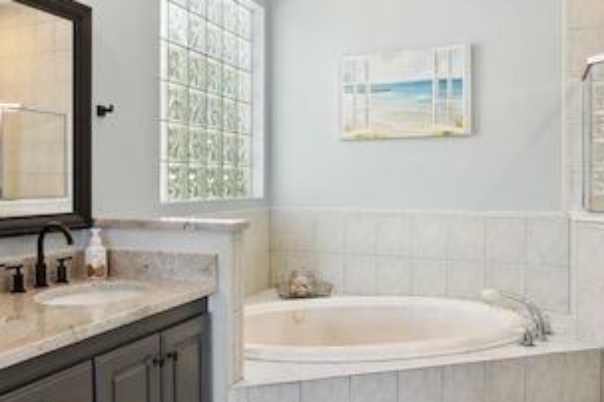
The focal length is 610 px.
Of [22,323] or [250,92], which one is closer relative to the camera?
[22,323]

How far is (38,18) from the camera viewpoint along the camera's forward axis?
2.01 m

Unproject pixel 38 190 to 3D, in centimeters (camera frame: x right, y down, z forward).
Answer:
(-92, -4, 201)

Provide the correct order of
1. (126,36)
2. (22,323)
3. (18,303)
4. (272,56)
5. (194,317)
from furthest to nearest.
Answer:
(272,56) → (126,36) → (194,317) → (18,303) → (22,323)

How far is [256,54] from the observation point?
12.7 feet

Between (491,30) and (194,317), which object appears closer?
(194,317)

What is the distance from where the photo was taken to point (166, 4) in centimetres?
290

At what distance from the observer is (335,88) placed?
380cm

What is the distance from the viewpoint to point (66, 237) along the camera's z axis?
6.89 feet

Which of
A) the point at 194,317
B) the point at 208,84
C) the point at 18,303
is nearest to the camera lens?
the point at 18,303

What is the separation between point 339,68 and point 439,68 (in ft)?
1.89

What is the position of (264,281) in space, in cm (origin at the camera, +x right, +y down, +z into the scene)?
(-25, 50, 382)

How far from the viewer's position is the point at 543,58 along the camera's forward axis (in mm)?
3464

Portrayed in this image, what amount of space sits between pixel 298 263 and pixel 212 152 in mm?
951

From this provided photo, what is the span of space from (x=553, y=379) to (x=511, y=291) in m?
0.71

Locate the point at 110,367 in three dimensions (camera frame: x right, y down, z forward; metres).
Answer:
(-0.51, 0.44, 1.58)

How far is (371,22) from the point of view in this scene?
12.3 ft

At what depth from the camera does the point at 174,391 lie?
188cm

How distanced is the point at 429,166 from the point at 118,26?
1975 millimetres

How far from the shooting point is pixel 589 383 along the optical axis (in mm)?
2885

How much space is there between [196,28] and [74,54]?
44.2 inches

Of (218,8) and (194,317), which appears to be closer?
(194,317)

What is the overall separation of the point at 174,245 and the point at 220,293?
238mm
